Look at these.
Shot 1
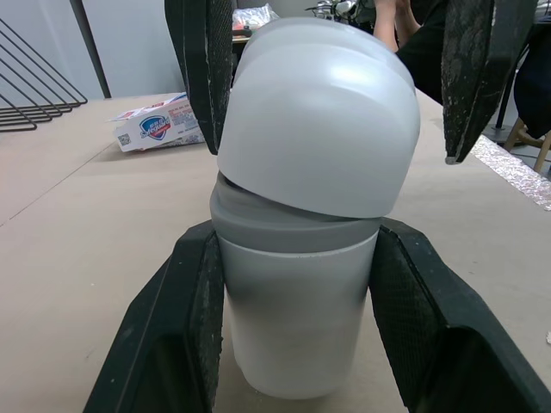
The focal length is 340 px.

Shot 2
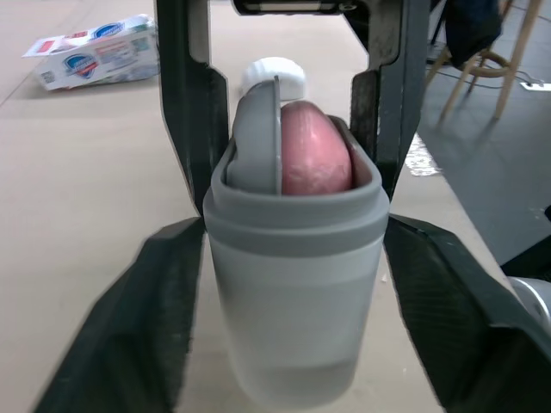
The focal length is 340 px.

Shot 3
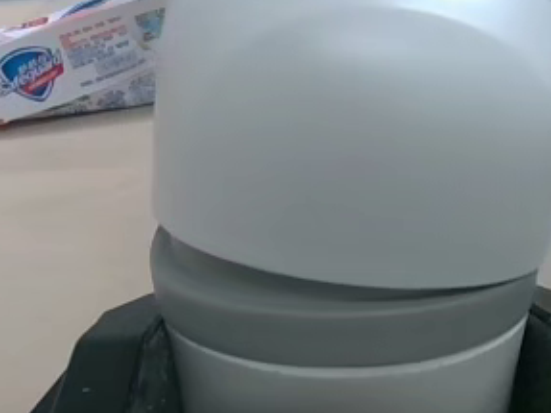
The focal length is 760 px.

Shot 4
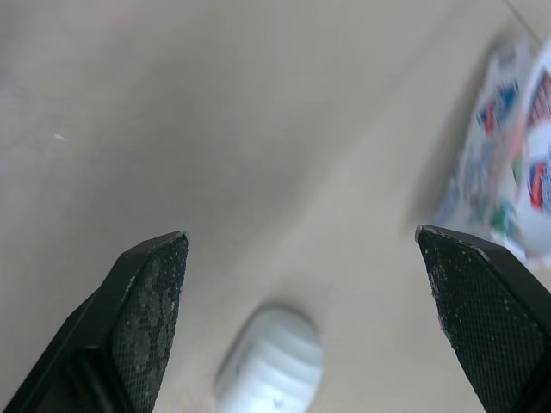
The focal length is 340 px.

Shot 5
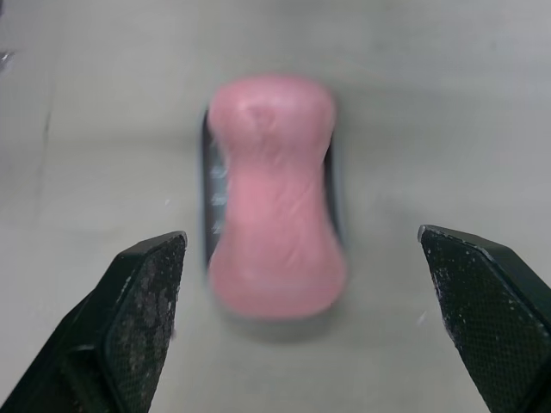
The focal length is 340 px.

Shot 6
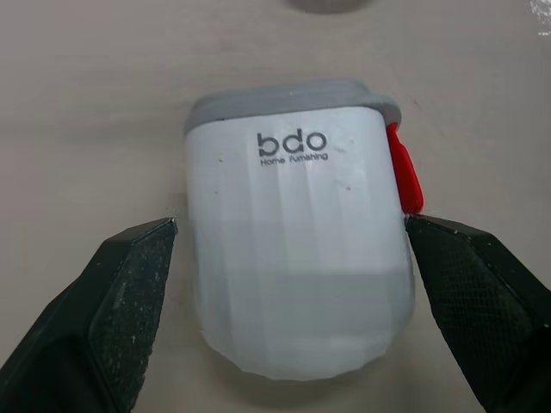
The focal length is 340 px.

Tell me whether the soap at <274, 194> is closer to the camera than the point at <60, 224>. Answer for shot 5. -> yes
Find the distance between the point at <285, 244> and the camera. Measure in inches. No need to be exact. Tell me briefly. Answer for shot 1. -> About 3 inches from the camera.
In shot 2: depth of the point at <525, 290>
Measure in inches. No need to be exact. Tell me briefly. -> Roughly 12 inches from the viewpoint.
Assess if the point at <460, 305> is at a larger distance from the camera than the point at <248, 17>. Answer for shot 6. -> no
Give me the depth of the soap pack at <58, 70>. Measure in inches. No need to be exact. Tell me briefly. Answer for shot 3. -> About 14 inches.
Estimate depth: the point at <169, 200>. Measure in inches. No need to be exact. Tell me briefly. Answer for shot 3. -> Around 3 inches.
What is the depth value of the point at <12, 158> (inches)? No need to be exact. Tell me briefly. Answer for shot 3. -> Looks like 13 inches.
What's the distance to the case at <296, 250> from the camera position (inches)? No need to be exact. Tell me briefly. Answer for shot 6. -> Somewhere near 3 inches.
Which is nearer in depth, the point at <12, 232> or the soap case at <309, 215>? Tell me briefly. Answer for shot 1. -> The soap case at <309, 215>, it seems.
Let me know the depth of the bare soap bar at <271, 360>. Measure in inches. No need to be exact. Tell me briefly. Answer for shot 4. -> Somewhere near 7 inches.
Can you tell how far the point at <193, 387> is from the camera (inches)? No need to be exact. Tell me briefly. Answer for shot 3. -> About 3 inches from the camera.
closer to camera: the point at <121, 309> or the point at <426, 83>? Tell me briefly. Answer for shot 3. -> Looks like the point at <426, 83>.
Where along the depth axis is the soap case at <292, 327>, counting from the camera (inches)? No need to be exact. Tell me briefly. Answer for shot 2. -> About 3 inches.
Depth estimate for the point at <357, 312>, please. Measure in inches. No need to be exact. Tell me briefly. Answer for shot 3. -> Around 3 inches.
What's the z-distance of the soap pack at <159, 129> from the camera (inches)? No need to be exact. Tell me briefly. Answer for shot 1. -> That's 13 inches.
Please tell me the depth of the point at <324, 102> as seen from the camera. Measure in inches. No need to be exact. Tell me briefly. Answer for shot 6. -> Close to 4 inches.
